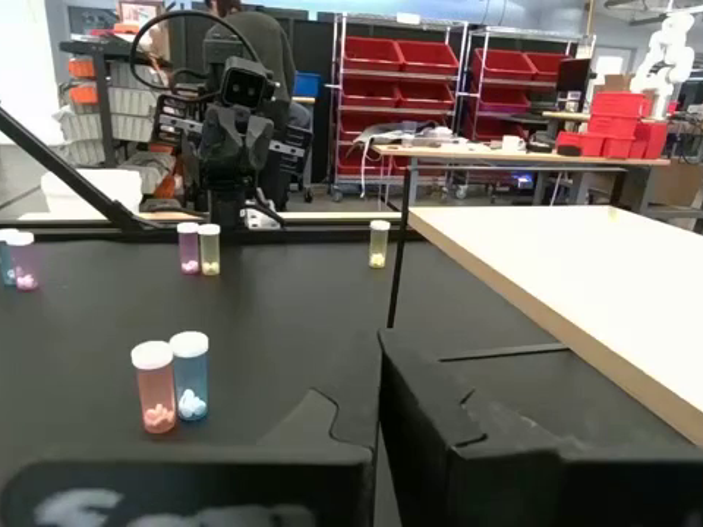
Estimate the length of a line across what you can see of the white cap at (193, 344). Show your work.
Real size: about 2.6 cm
Edge pixels: (169, 344), (207, 344)
Apparent size = 207 - 169 = 38 px
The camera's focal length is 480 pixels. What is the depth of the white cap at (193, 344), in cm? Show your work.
Depth = focal length * real size / apparent size = 480 * 2.6 / 38 = 32.8 cm
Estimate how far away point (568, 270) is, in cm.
26.6
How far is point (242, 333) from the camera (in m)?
0.480
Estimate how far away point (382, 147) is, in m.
2.692
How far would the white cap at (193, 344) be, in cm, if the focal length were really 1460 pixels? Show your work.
Depth = focal length * real size / apparent size = 1460 * 2.6 / 38 = 99.9 cm
